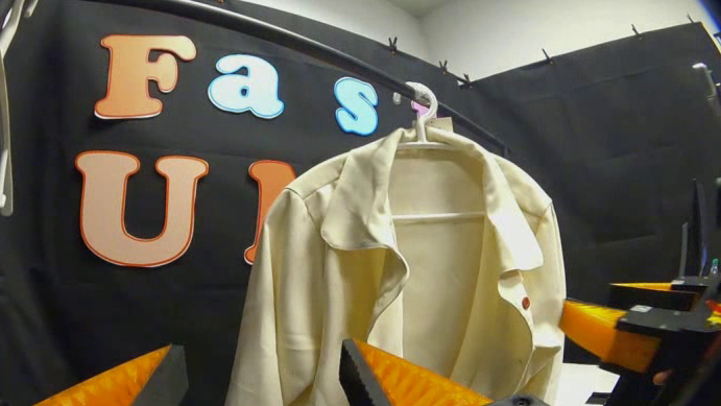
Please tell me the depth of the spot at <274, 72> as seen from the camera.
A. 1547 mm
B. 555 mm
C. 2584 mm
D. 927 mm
D.
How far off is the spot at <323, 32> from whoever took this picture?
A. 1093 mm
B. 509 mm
A.
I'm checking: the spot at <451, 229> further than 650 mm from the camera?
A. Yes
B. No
B.
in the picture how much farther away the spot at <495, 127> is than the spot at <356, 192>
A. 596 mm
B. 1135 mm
B.
